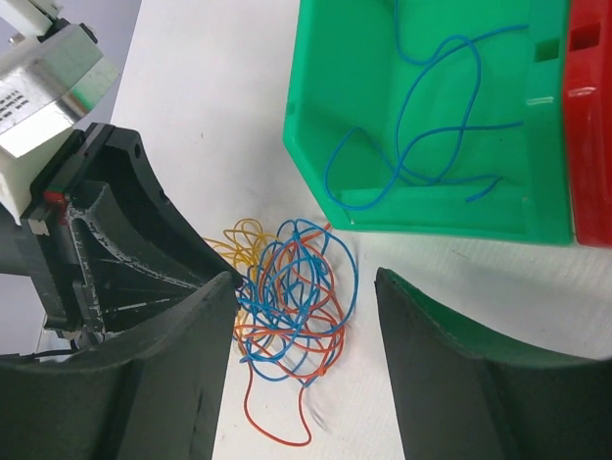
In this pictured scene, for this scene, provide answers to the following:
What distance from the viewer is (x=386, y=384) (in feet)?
0.737

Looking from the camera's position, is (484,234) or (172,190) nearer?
(484,234)

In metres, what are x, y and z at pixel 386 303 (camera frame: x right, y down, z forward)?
(0.028, 0.026, 0.133)

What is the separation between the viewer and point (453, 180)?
209 millimetres

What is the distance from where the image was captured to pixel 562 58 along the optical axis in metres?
0.112

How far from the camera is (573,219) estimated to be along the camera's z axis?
13.8cm

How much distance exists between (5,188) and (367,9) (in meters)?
0.204

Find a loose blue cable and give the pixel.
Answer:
[426,150]

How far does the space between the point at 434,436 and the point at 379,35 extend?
0.223 metres

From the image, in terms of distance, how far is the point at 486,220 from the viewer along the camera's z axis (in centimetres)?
16.3

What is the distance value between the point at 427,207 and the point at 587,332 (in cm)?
8.6

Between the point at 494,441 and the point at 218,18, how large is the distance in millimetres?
451

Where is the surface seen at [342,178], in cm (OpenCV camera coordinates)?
(2.0, -2.9, 21.2)

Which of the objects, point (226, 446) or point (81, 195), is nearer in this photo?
point (81, 195)

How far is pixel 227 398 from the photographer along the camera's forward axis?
32.4 cm

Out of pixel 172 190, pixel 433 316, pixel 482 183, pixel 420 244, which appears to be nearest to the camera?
pixel 433 316

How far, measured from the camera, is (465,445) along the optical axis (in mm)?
69

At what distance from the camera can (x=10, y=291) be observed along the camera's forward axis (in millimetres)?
671
